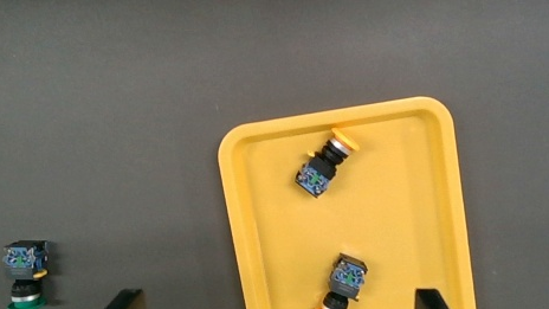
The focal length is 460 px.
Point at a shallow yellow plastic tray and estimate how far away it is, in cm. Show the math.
Position in the image: (388, 212)
Edges: (239, 267), (465, 229)
Size in pixels = √((465 − 239)² + (267 − 229)²) = 229 px
Real size ≈ 26.3 cm
Depth = focal length × real size ÷ size in pixels = 460 × 26.3 ÷ 229 = 52.8 cm
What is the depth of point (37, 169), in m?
0.54
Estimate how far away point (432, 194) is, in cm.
54.4
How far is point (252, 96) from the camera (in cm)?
53.2
